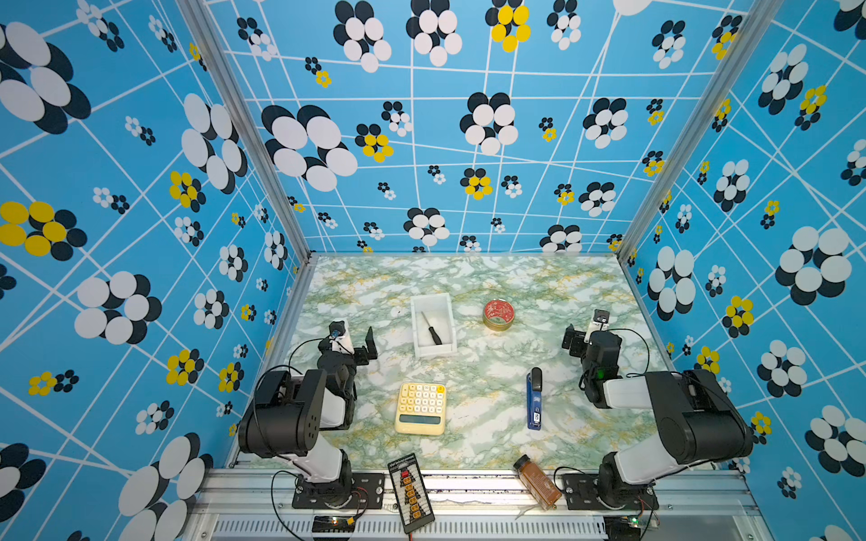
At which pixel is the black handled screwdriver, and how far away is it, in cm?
(437, 341), 98.3 cm
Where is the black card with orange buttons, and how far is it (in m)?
(406, 478), 0.751 m
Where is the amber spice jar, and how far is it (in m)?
(545, 493), 0.712 m
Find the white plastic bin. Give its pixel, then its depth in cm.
(428, 310), 109.5 cm
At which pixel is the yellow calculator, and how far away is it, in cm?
(421, 406), 85.3 cm
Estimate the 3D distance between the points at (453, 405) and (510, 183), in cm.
68.7
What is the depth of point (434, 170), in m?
1.016
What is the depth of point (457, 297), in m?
1.107
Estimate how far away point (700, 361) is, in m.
0.894
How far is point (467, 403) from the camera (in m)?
0.883
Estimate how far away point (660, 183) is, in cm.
100.6
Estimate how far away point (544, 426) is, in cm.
84.0
